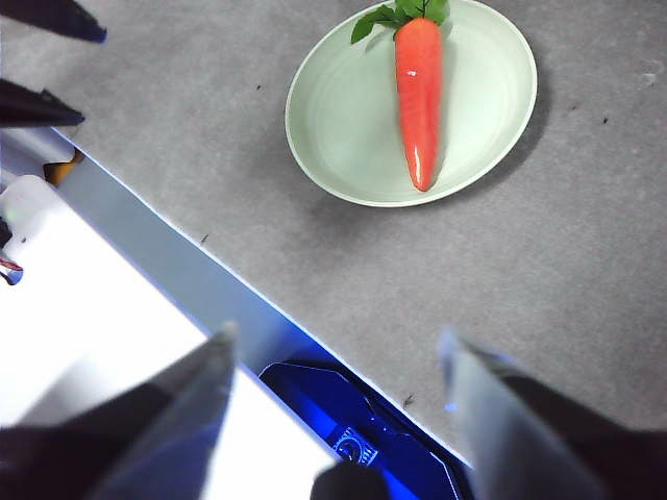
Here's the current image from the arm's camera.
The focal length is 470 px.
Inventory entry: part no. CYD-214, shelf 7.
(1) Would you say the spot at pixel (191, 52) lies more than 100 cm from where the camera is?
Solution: No
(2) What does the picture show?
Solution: A robot's gripper is above a grey surface with a carrot on a pale green plate, next to a white area and a blue object.
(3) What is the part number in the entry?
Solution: The part number is CYD-214.
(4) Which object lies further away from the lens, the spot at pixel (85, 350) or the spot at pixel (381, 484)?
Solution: Looks like the spot at pixel (85, 350).
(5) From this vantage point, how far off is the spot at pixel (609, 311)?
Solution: It's 29.8 cm away.
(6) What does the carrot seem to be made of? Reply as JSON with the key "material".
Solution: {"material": "plastic"}
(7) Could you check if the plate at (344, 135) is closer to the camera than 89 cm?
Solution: Yes
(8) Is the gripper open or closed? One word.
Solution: Open
